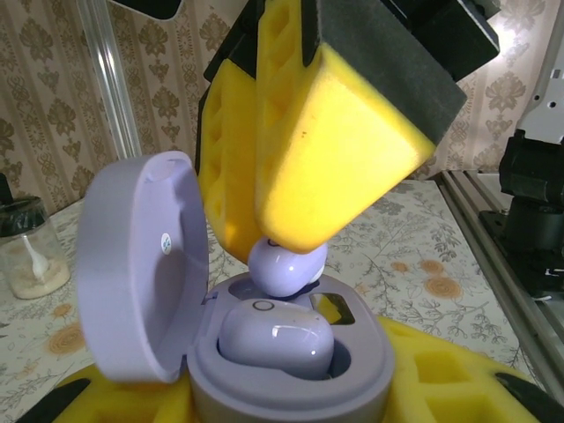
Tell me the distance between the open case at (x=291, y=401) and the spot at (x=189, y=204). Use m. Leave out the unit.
0.053
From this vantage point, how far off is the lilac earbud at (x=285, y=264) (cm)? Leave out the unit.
7.8
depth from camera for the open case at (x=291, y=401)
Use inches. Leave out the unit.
2.0
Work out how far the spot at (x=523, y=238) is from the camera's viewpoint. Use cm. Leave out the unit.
41.6
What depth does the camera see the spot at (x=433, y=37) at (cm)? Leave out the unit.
10.3
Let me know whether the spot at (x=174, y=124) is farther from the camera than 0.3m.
yes
